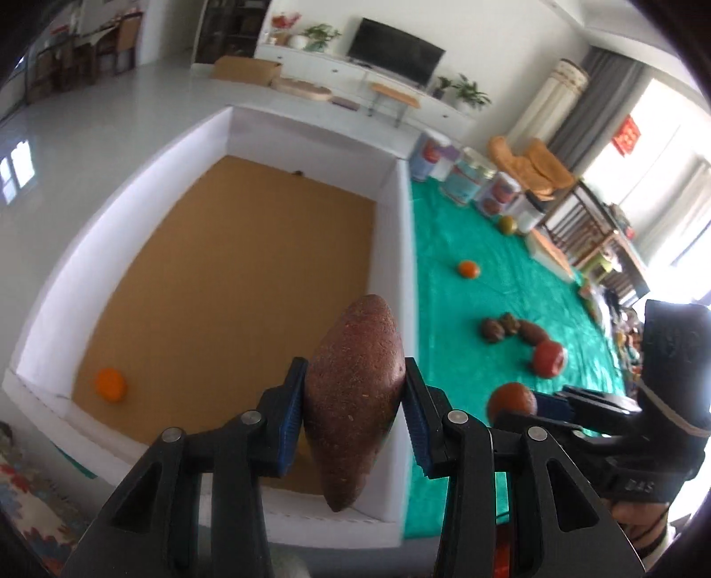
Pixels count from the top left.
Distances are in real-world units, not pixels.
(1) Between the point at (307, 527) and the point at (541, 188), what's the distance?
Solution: ~229.1 cm
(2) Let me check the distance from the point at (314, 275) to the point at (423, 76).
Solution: ~285.0 cm
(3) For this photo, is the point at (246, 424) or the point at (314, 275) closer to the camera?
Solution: the point at (246, 424)
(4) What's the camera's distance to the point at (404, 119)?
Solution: ~233.4 cm
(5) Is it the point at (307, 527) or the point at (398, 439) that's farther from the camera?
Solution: the point at (398, 439)
